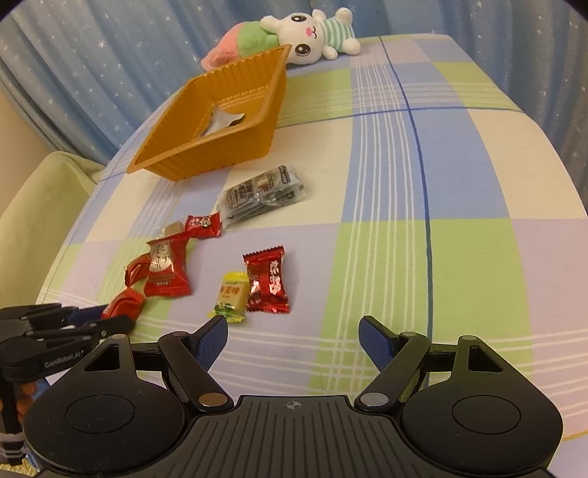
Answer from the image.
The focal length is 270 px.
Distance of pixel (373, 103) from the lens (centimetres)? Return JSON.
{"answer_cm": 31.1}
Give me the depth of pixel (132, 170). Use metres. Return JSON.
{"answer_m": 0.303}
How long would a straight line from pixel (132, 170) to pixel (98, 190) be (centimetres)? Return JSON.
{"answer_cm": 28.7}
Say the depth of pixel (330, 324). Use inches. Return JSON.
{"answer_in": 7.2}
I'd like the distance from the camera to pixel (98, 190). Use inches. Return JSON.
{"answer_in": 19.1}
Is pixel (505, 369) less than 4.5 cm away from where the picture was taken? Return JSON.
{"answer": false}
